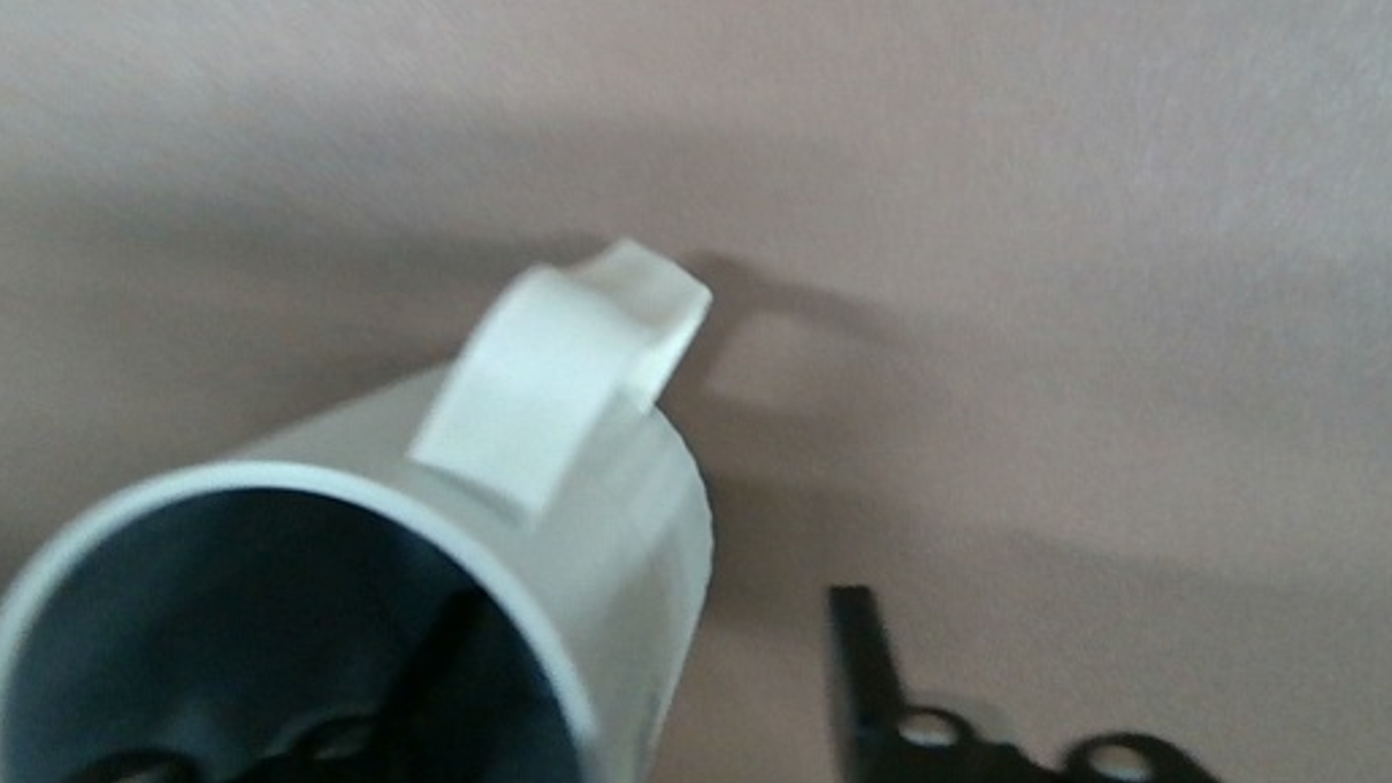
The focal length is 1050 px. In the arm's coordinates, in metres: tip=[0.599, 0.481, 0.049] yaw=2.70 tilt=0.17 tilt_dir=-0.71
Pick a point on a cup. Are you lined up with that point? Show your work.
Cup: pixel (537, 535)
Where the gripper would land: (663, 635)
Error right in the picture ≈ -0.009 m
Error up in the picture ≈ 0.027 m
Picture right, in the arm's axes = (cos(yaw), sin(yaw)) = (cos(2.70), sin(2.70)) = (-0.904, 0.427)
Picture up, in the arm's axes = (-sin(yaw), cos(yaw)) = (-0.427, -0.904)
Move = error right × picture right + error up × picture up = -0.009 × (-0.904, 0.427) + 0.027 × (-0.427, -0.904) = (-0.003, -0.028) m
Goal = tip + move = (0.599, 0.481) + (-0.003, -0.028) = (0.596, 0.453) m
Length of the move = √((-0.003)² + (-0.028)²) = 0.028 m
Lined up (within 0.02 m)? 0.028 ≥ 0.02, so no
